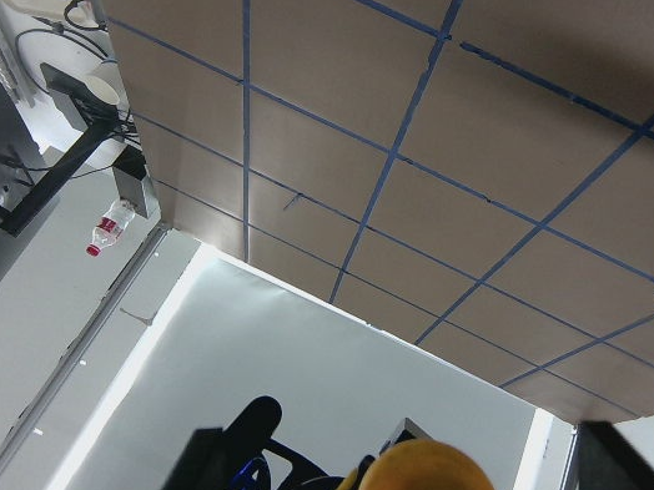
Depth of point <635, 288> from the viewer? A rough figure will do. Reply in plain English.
Seen from the camera, point <635, 288> lies at a depth of 85 cm.

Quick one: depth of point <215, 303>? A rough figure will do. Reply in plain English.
From where the picture was taken, point <215, 303> is about 251 cm away.

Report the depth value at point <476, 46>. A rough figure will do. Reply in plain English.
The estimated depth of point <476, 46> from the camera is 61 cm.

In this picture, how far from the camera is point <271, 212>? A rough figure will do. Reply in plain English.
In this image, the depth of point <271, 212> is roughly 119 cm.

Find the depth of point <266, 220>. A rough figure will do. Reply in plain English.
The z-distance from the camera to point <266, 220> is 123 cm.

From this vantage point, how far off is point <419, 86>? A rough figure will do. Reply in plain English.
The distance from the camera to point <419, 86> is 70 cm.

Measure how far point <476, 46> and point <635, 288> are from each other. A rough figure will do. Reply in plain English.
The straight-line distance between point <476, 46> and point <635, 288> is 48 cm.

